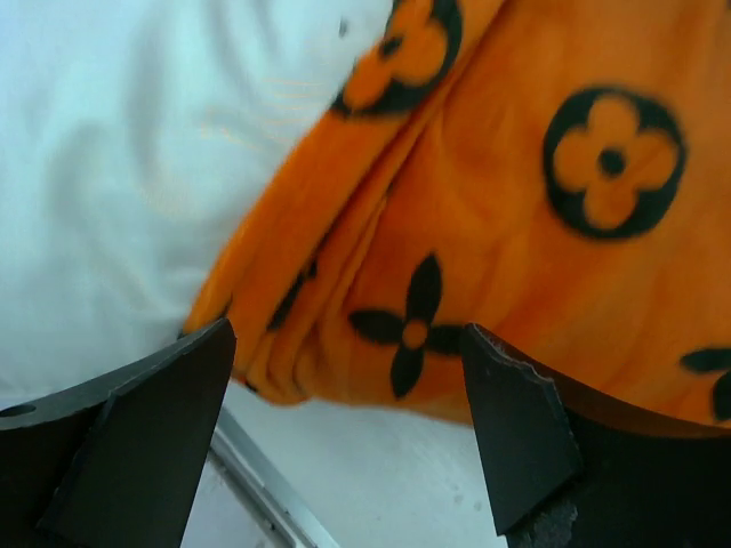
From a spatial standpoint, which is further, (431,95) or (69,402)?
(431,95)

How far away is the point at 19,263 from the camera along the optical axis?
166mm

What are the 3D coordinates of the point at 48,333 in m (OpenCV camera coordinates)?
(-0.129, 0.022, 0.179)

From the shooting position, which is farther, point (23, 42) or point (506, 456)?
point (23, 42)

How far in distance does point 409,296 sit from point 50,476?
0.456ft

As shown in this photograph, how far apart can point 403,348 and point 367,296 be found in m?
0.028

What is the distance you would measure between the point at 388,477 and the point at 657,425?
0.335 metres

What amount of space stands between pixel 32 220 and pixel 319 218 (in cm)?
10.5

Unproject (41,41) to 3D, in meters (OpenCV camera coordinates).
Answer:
(-0.120, -0.089, 0.164)

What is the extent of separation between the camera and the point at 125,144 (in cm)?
16.6

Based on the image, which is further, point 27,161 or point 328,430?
point 328,430

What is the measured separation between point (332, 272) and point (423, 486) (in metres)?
0.252

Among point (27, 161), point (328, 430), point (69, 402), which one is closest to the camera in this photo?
point (69, 402)

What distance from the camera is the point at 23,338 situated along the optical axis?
0.179 metres

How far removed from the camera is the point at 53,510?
0.066 metres

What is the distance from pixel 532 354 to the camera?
188 millimetres

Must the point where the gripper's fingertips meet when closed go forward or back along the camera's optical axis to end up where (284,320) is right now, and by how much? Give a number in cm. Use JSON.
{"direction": "forward", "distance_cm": 3.6}

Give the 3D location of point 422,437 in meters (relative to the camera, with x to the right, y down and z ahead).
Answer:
(0.046, 0.128, 0.365)

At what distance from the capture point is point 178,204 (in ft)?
0.564

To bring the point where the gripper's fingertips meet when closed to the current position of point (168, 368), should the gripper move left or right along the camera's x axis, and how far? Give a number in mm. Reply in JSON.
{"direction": "left", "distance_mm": 38}

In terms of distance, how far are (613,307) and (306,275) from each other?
130 mm

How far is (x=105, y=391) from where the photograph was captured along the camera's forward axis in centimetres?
8.5

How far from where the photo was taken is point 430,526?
352mm

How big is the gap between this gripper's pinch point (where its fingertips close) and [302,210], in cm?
5.3

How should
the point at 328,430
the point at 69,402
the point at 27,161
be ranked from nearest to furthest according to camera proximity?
1. the point at 69,402
2. the point at 27,161
3. the point at 328,430

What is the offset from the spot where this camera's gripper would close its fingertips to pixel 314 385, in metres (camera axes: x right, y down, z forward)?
(-0.018, 0.032, 0.061)

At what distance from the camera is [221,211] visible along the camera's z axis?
17.5 cm
